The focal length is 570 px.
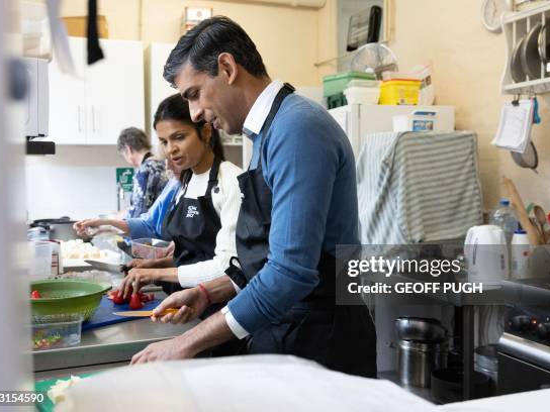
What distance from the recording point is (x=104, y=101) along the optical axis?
491cm

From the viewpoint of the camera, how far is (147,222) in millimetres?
3051

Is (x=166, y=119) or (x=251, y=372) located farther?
(x=166, y=119)

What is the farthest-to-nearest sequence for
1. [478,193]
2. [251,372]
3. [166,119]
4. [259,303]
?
[478,193] → [166,119] → [259,303] → [251,372]

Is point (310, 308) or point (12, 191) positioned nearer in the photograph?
point (12, 191)

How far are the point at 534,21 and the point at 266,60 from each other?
10.2 feet

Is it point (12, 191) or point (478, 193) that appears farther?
point (478, 193)

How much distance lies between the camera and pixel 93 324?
1.60m

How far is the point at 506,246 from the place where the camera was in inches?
106

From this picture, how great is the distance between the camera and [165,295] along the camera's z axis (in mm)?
2037

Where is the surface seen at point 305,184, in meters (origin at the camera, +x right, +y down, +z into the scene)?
(0.07, -0.05, 1.27)

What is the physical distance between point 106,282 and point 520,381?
61.1 inches

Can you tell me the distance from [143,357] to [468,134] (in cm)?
256

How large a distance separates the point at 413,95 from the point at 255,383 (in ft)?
11.1

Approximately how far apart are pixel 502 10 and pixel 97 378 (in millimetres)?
3432

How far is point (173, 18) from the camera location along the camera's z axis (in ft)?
17.6

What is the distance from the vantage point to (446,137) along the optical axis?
127 inches

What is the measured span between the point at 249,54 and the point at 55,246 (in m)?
1.15

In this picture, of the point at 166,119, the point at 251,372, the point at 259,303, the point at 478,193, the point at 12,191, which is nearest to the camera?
the point at 12,191

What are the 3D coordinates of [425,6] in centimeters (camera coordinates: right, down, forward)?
(105, -140, 397)

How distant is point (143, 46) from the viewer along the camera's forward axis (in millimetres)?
5101

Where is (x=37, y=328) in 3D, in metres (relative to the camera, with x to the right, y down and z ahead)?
(-0.58, 0.30, 1.40)

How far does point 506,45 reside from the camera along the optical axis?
126 inches
